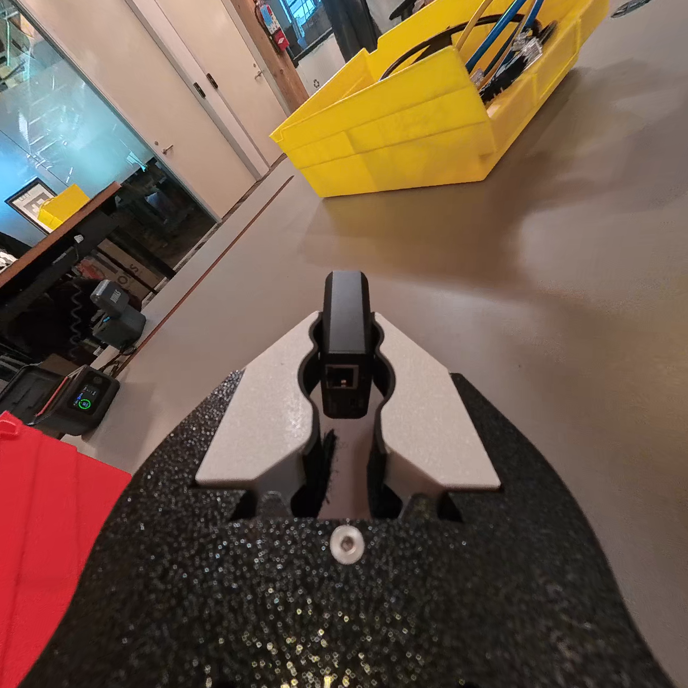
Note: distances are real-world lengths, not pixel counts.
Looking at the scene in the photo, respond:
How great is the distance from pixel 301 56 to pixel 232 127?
3.938 feet

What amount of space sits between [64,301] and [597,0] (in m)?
1.899

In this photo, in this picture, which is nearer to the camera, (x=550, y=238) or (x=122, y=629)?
(x=122, y=629)

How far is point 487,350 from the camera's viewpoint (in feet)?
0.532

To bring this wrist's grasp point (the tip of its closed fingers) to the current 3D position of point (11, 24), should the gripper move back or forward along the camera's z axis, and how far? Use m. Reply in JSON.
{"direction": "forward", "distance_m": 2.353}

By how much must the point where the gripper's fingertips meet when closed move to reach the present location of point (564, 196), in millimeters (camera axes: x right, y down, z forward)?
(153, -88, 49)

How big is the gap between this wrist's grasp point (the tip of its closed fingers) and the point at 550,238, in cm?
14.7

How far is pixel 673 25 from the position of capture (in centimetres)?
25.4

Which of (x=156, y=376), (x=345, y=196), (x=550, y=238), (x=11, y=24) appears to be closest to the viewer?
(x=550, y=238)

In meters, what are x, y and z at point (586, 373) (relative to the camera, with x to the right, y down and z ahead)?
(0.110, 0.013, 0.131)

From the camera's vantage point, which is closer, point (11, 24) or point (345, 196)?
point (345, 196)

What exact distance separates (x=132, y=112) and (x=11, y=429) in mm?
4396

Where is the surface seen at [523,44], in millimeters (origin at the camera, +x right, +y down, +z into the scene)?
(140, -234, 225)

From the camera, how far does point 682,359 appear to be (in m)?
0.117

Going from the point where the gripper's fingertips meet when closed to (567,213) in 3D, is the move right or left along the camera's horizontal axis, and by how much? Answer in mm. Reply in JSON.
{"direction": "right", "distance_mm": 148}

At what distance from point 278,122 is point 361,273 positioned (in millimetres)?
5534

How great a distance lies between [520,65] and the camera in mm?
216

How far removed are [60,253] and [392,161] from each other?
1728 mm

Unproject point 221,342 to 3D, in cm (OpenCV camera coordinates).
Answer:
(-14.2, -0.1, 33.4)

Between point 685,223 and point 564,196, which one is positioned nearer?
point 685,223

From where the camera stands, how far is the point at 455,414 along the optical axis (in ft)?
0.261

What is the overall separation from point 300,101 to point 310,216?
357.9 cm

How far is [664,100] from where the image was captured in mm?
206

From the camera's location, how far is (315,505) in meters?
0.159

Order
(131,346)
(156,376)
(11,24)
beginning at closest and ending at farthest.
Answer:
1. (156,376)
2. (131,346)
3. (11,24)

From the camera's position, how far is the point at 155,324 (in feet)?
1.628

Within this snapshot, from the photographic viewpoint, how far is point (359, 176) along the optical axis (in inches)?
13.73
